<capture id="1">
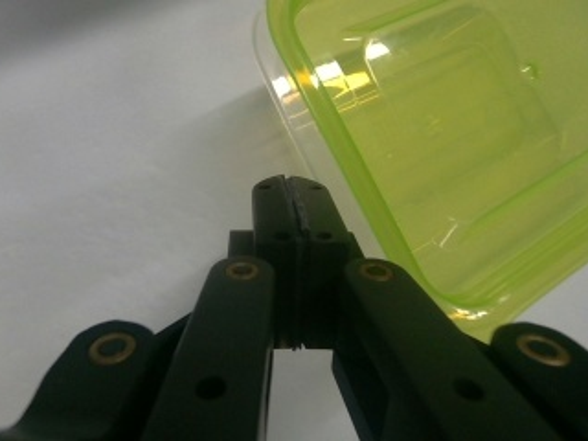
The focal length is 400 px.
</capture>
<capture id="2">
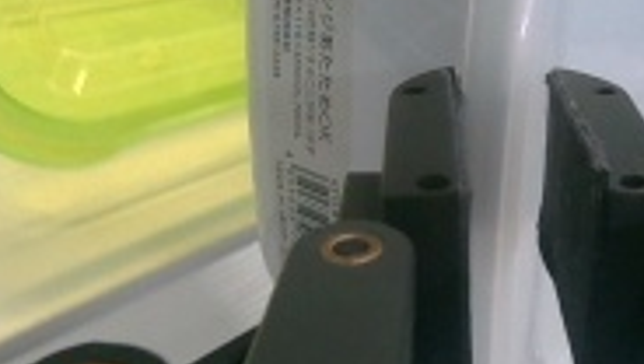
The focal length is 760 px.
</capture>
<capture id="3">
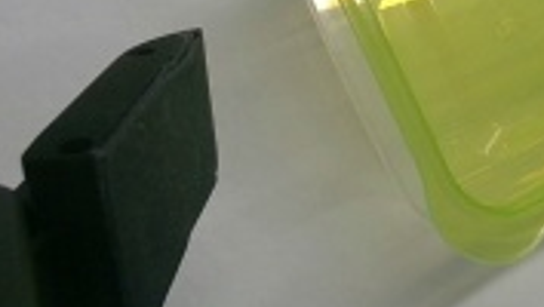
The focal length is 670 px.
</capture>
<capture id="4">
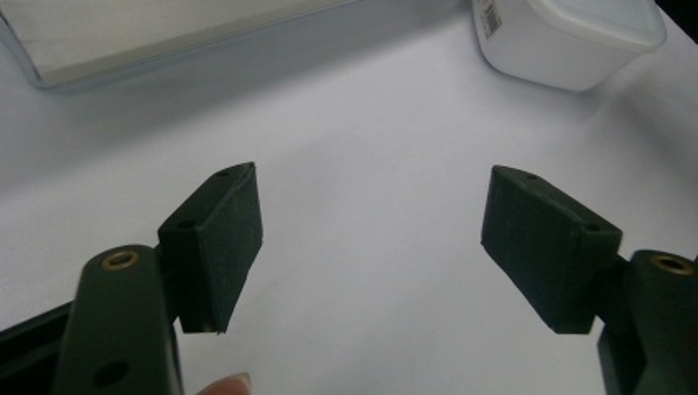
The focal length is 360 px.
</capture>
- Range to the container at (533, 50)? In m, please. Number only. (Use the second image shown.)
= 0.114
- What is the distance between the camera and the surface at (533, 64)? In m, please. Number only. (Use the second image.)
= 0.115
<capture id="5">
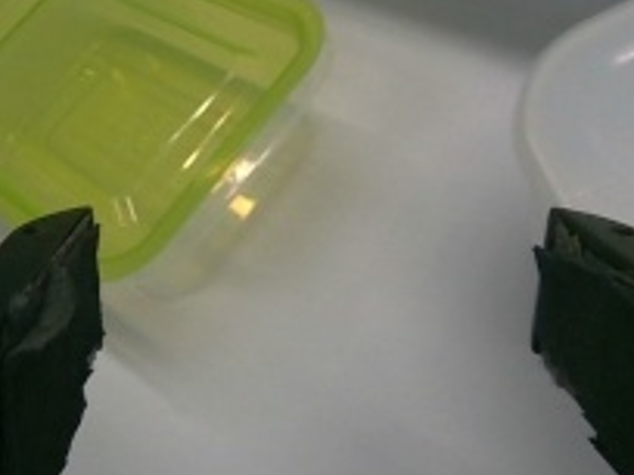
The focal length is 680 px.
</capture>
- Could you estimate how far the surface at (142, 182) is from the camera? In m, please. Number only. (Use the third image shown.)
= 0.084
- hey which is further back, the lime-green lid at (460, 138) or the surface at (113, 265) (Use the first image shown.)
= lime-green lid at (460, 138)
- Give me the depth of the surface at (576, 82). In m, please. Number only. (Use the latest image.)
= 0.154
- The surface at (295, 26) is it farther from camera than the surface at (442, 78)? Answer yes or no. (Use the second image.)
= Yes
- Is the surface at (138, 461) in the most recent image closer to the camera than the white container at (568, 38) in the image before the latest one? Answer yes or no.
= Yes
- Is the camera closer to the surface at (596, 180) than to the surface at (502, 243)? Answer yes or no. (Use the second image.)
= Yes
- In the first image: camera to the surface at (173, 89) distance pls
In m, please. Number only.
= 0.138
